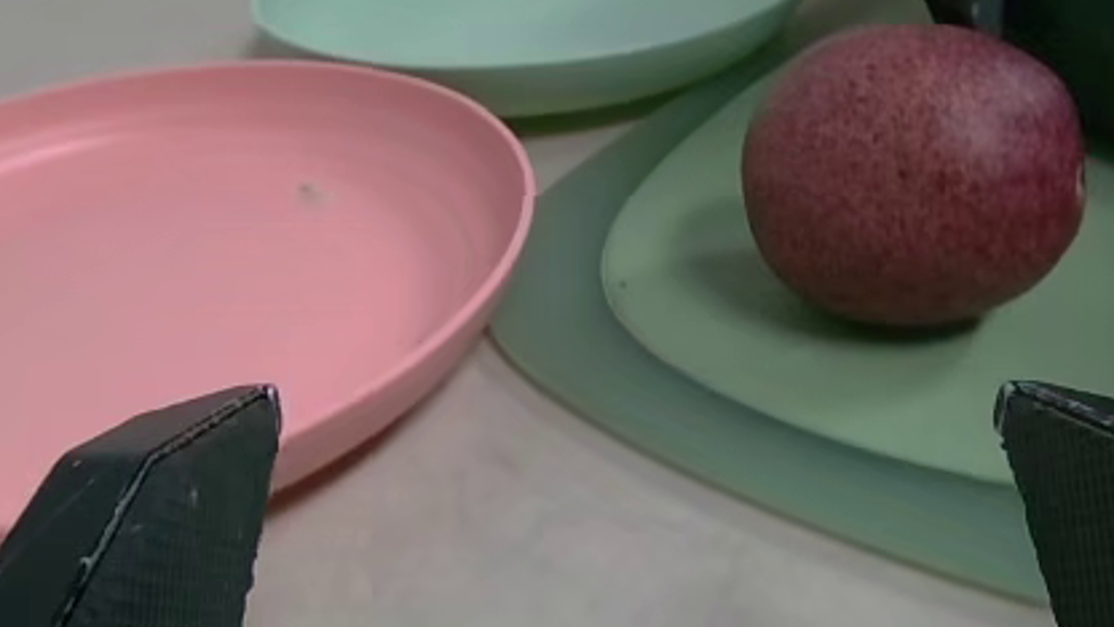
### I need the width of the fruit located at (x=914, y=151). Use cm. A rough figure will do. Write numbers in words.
Six centimetres

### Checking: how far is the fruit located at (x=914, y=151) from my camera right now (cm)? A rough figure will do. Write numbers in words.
Eighteen centimetres

